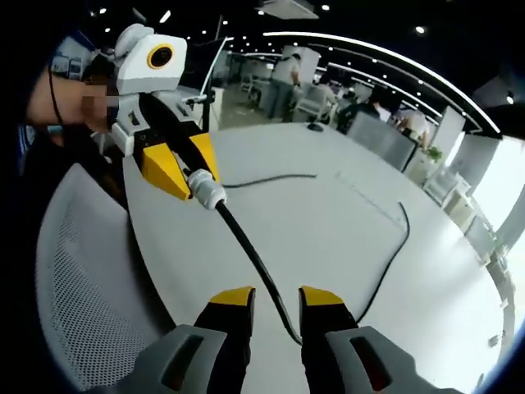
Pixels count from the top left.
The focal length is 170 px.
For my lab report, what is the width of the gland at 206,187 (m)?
The estimated width of the gland at 206,187 is 0.019 m.

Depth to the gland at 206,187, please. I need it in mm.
The estimated depth of the gland at 206,187 from the camera is 113 mm.

